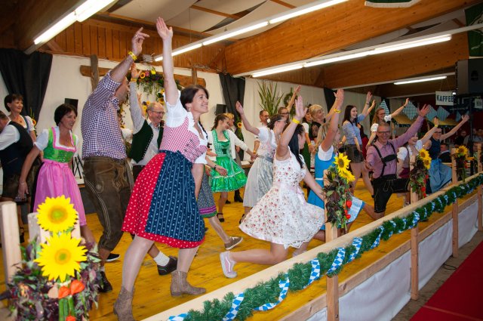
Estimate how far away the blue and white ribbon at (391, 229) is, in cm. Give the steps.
Edges: (391, 220), (388, 239)
Actual size ≈ 13.4 cm
Size in pixels = √((391 − 388)² + (239 − 220)²) = 19 px
Focal length ≈ 370 px
Depth = focal length × actual size / size in pixels = 370 × 13.4 / 19 = 260.9 cm
